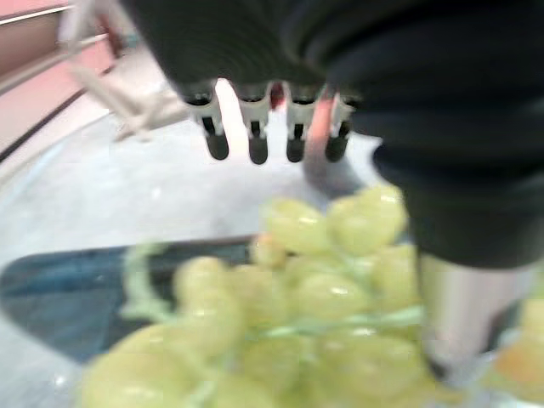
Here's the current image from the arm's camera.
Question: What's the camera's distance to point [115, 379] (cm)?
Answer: 6.9

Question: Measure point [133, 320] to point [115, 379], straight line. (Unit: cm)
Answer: 9.3

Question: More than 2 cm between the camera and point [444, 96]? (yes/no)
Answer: yes

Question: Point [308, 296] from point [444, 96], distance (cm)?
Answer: 8.2

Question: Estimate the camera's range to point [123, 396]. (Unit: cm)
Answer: 6.7

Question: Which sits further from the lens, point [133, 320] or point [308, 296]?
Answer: point [133, 320]

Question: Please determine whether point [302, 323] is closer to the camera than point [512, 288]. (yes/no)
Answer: no

